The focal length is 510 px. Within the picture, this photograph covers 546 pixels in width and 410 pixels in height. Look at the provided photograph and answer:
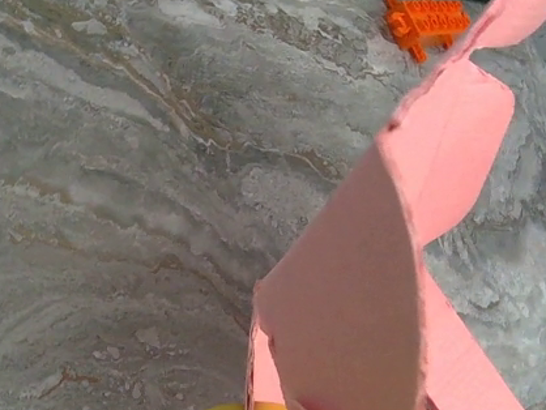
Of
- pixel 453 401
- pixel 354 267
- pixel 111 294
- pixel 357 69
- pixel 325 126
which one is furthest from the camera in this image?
pixel 357 69

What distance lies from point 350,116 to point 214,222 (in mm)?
144

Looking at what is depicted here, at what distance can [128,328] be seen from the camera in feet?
0.63

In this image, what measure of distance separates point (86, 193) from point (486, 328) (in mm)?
280

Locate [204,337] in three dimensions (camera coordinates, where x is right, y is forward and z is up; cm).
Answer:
(-2.9, 21.2, -5.6)

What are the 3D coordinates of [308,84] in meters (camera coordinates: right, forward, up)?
(0.022, 0.326, 0.074)

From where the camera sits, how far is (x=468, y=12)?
1.778 ft

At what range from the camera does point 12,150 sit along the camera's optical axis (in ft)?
0.62

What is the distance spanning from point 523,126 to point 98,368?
487 millimetres

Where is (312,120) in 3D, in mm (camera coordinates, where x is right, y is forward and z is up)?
(23, 315, 50)

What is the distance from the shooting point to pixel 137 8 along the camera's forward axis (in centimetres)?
25.8

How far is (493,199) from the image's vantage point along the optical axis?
427mm

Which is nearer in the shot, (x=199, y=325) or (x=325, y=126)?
(x=199, y=325)

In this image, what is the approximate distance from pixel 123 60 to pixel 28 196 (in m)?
0.09

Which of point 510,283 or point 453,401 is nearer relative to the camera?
point 453,401

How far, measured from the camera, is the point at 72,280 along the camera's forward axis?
0.18 meters

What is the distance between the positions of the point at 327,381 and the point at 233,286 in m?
0.17

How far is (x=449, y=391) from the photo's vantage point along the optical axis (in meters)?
0.24

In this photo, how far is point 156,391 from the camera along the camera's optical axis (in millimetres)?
189

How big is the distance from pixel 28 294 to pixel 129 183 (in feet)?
0.21

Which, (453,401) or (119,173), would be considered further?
(453,401)

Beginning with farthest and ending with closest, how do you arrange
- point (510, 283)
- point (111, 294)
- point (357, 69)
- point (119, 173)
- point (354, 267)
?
point (510, 283)
point (357, 69)
point (119, 173)
point (111, 294)
point (354, 267)

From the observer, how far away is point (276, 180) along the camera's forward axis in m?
0.28
